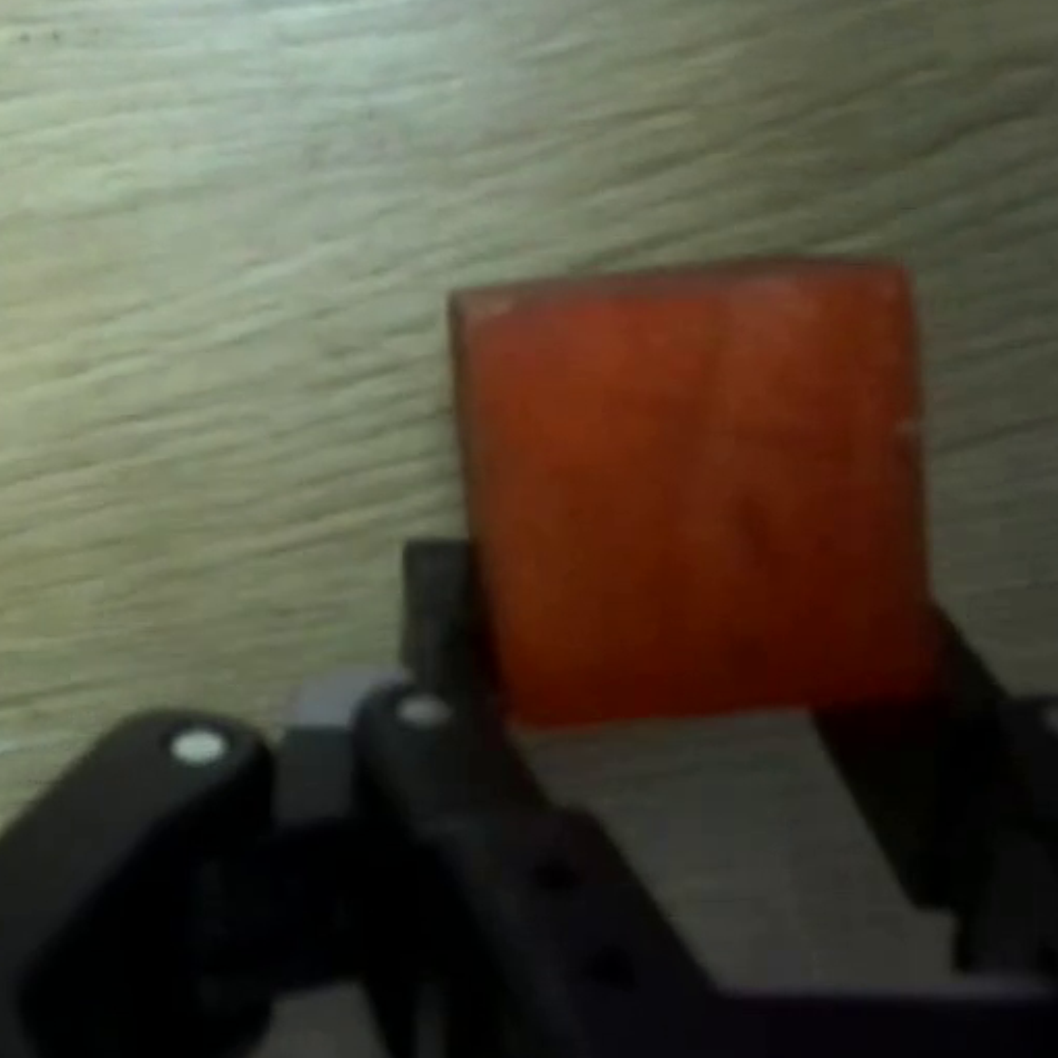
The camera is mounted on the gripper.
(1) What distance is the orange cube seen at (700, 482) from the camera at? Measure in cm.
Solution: About 13.9 centimetres
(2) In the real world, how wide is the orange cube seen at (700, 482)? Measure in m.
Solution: About 0.041 metres
